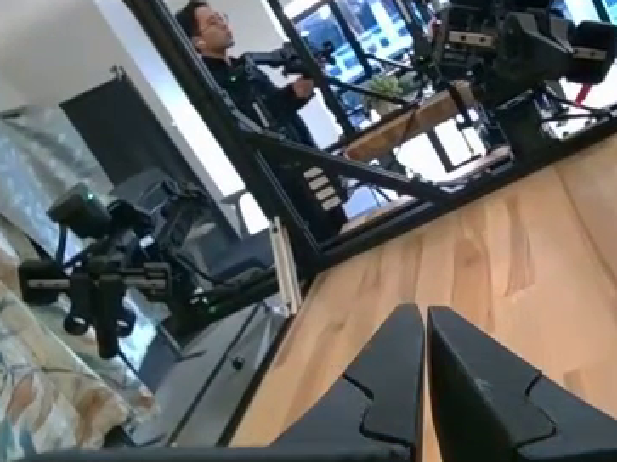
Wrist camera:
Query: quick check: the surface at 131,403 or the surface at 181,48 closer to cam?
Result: surface at 181,48
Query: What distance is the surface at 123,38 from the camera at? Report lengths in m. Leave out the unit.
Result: 3.17
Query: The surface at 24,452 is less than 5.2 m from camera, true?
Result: yes
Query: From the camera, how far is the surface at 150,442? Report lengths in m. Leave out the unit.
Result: 2.98
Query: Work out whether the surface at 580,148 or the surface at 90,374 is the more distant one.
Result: surface at 90,374
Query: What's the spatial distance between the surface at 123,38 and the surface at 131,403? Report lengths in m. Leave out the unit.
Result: 2.01
